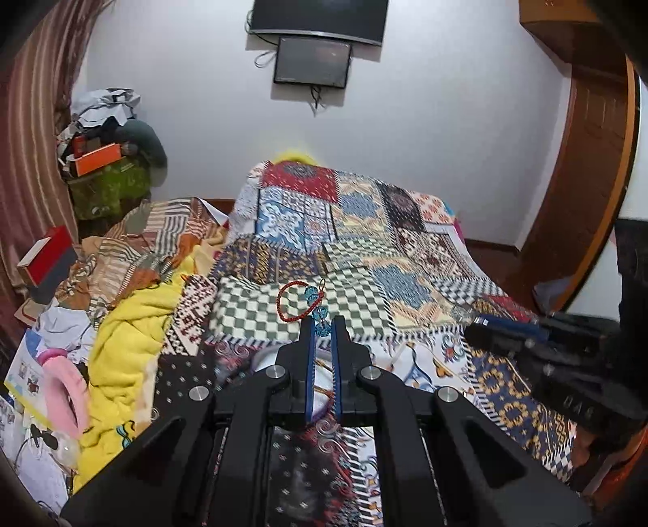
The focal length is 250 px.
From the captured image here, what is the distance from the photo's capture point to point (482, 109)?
1204 millimetres

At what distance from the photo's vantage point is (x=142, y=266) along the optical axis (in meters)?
0.600

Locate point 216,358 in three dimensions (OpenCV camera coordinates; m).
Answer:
(-0.133, 0.119, 0.268)

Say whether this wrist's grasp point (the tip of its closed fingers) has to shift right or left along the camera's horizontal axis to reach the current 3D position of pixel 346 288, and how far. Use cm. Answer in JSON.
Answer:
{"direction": "right", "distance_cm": 3.4}

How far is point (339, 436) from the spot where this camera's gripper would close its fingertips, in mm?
181

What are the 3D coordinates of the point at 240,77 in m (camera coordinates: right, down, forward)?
(-0.478, -1.038, 1.066)

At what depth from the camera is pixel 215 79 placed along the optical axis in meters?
1.046

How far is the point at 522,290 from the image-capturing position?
150.0cm

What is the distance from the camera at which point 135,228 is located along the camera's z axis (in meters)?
0.773

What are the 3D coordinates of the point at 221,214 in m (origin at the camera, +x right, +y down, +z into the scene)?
(-0.402, -0.180, 0.902)

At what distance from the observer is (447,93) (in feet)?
3.810

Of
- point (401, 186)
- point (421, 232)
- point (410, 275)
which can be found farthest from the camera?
point (401, 186)

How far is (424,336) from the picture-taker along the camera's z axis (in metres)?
0.327

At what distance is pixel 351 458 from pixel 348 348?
0.663ft

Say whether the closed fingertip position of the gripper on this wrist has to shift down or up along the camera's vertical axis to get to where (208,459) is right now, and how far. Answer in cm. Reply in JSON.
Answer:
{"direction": "down", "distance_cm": 2.2}

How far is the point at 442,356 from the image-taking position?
0.310m

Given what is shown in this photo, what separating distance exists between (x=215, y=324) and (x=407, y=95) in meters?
1.526

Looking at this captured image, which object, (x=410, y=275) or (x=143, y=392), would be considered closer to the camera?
(x=143, y=392)

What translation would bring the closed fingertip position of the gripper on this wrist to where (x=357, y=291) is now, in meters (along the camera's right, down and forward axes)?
(0.051, 0.013, 0.252)

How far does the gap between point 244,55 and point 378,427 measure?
5.197ft

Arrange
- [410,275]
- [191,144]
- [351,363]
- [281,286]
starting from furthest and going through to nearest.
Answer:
1. [191,144]
2. [410,275]
3. [281,286]
4. [351,363]

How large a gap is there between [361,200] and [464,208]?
134.7cm

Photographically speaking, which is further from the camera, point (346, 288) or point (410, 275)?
point (410, 275)

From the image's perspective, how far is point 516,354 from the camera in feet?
0.348

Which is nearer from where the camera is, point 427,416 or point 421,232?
point 427,416

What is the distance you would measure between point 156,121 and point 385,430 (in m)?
1.774

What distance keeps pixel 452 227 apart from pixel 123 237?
122.2 cm
